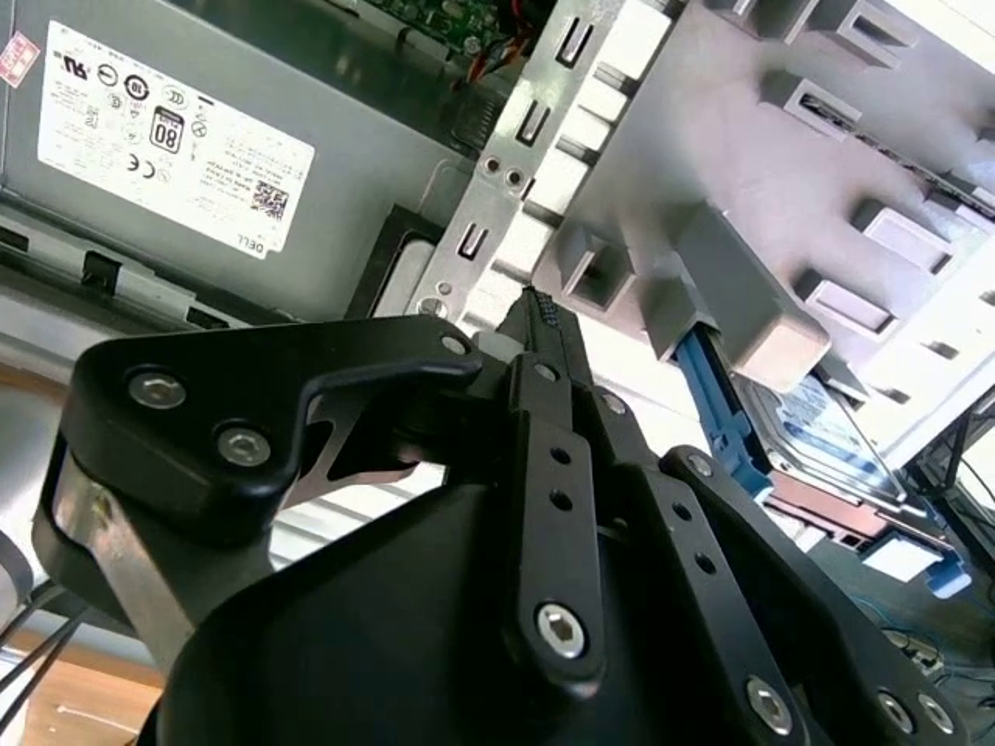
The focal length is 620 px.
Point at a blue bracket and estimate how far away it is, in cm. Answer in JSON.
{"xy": [726, 426], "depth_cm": 27.3}
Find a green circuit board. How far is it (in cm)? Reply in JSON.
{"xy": [468, 31], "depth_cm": 28.9}
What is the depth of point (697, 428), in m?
0.427
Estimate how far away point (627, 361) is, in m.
0.401
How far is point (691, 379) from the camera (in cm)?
31.8
